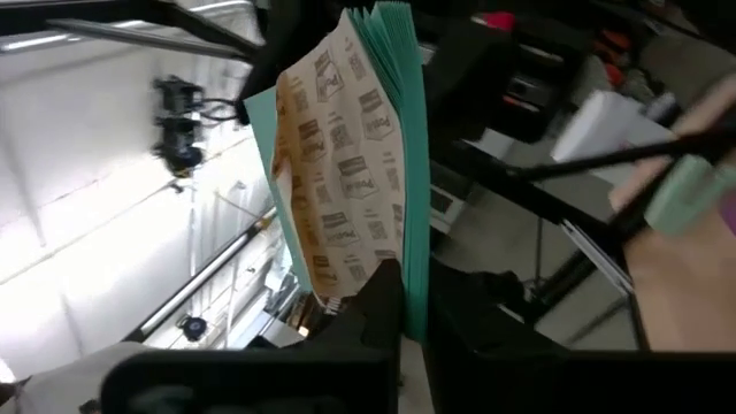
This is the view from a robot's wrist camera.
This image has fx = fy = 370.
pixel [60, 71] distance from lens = 191.7 centimetres
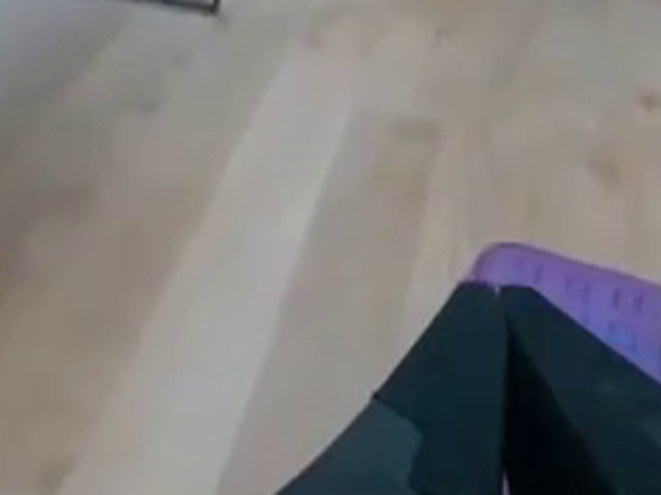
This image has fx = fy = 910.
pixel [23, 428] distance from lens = 31.5 centimetres
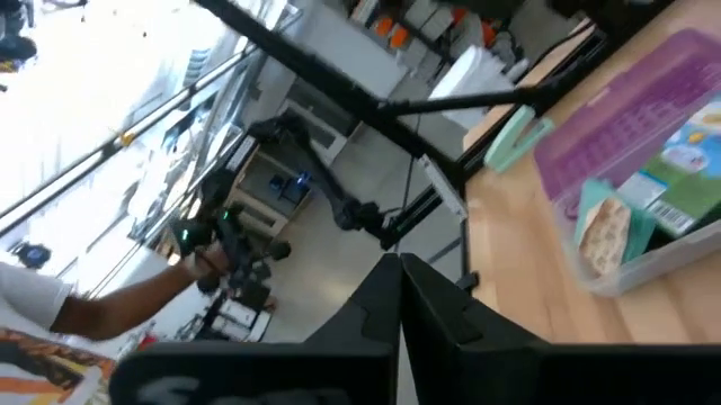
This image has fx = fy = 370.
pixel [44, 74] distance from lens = 260.9 centimetres
